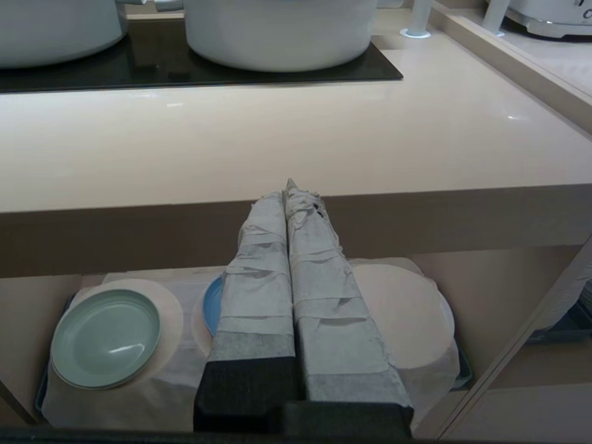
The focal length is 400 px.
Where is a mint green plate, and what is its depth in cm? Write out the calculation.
Location: (106, 337)
Edges: (53, 339), (158, 339)
Size in the image = 158 - 53 = 105 px
True size ≈ 18.7 cm
Depth = focal length × true size / size in the image = 400 × 18.7 / 105 = 71.2 cm
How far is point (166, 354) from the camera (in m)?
0.701
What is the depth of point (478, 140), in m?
0.453
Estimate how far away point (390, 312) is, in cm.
76.9
